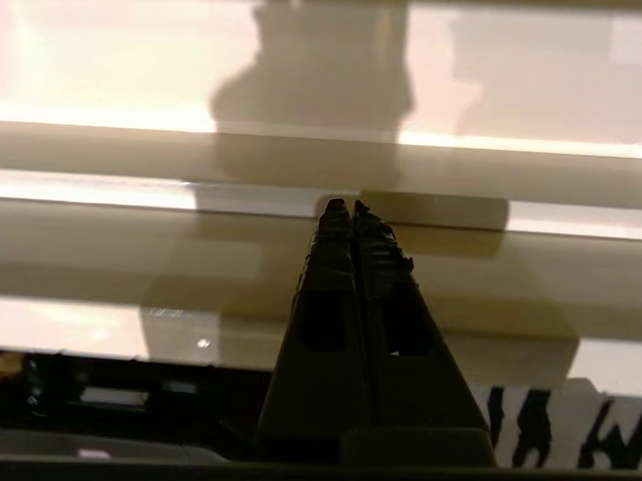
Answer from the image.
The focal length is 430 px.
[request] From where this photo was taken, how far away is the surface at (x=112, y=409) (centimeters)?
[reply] approx. 44.5 cm
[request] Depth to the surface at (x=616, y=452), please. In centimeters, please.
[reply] approx. 68.6 cm
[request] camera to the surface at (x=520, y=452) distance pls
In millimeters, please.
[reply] approx. 699 mm
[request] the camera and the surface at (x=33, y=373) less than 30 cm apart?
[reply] no
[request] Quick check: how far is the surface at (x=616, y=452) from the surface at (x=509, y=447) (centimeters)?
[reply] approx. 16.7 cm
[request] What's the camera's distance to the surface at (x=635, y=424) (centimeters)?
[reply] approx. 67.2 cm
